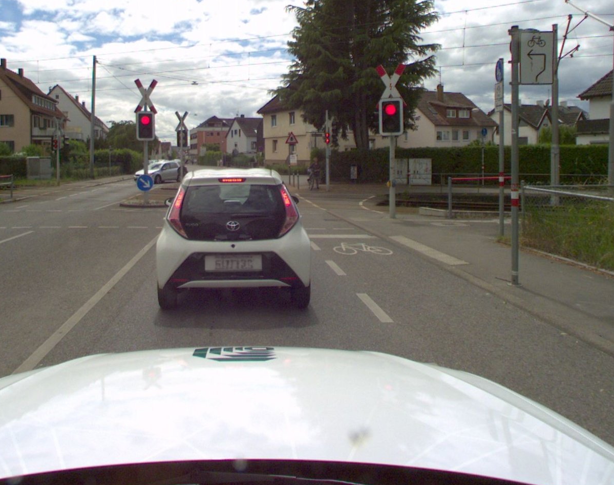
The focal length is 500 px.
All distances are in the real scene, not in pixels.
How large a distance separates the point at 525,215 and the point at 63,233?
8.99 m

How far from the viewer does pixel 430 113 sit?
59.8 metres

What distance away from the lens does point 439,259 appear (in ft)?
26.8

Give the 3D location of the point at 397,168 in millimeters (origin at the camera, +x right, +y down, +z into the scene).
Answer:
(4629, -3953, 27340)

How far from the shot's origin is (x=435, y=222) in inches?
512

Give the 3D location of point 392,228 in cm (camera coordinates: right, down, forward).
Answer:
(184, -38, 1184)

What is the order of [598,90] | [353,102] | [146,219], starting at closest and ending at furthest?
1. [146,219]
2. [353,102]
3. [598,90]

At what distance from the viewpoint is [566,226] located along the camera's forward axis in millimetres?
8919

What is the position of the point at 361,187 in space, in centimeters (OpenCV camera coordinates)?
(271, -290, 2658)

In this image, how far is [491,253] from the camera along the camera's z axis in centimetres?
867

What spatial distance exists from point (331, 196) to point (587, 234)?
604 inches

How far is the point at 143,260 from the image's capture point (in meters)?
7.53

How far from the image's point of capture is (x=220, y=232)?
5.05m

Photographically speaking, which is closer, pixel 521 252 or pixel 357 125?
pixel 521 252

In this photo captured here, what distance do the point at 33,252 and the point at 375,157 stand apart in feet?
73.0

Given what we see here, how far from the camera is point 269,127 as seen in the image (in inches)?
2203

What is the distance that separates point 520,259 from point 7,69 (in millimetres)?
64589

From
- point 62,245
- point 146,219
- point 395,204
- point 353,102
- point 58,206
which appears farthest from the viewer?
point 353,102

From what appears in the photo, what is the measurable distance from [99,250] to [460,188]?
66.5 ft

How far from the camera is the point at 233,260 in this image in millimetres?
5229

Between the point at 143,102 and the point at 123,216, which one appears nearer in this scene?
the point at 123,216

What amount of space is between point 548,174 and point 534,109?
53.6 m

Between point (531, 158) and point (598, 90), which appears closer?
point (531, 158)
